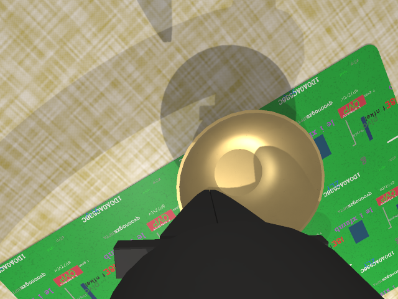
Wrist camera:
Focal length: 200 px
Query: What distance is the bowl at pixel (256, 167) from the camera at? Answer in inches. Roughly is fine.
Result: Approximately 10 in.
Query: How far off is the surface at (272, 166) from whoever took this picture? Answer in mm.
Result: Approximately 263 mm.
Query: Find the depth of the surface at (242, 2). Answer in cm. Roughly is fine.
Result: Approximately 23 cm.
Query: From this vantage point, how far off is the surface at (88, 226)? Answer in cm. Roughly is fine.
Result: Approximately 26 cm.
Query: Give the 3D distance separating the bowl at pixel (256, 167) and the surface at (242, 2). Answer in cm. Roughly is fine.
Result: Approximately 20 cm.
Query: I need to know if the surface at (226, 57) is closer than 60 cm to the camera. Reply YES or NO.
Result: YES.
